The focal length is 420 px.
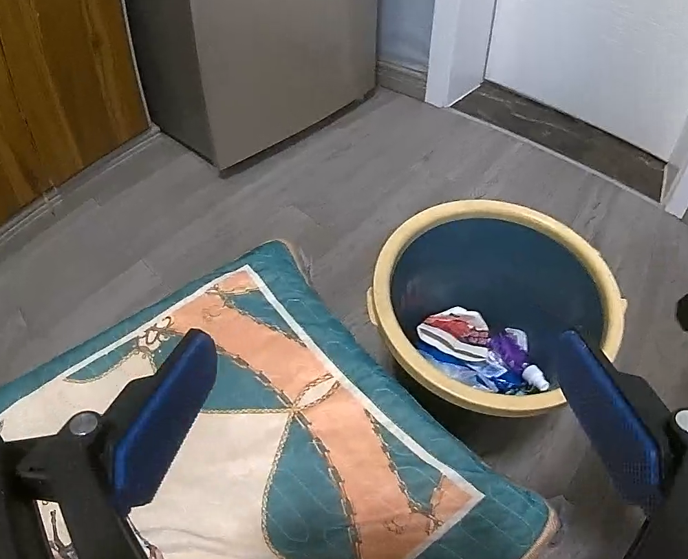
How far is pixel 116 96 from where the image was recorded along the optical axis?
32.33 inches

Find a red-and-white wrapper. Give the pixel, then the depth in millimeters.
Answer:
(454, 326), 553 millimeters

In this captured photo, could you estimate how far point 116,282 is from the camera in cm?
74.8

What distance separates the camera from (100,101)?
79.5cm

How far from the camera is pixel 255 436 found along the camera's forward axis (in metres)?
0.341

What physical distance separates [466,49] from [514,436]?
1041 millimetres

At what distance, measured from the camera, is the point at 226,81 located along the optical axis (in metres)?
0.779

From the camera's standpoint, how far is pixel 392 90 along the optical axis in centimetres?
121.6

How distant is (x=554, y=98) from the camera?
1.132m

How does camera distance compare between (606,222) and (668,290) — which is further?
(606,222)

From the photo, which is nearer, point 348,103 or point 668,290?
point 668,290

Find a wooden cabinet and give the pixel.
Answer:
(0, 29)

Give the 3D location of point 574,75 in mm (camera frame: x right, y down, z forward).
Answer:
(693, -601, 1029)

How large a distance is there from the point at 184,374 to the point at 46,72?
2.991ft

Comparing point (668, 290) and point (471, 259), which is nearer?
point (471, 259)

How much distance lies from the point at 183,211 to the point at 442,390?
0.734 meters

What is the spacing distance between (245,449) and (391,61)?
117.2 cm

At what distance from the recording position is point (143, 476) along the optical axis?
7.9 centimetres

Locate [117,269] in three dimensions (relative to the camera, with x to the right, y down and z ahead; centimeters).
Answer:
(-45.8, -0.6, 77.0)
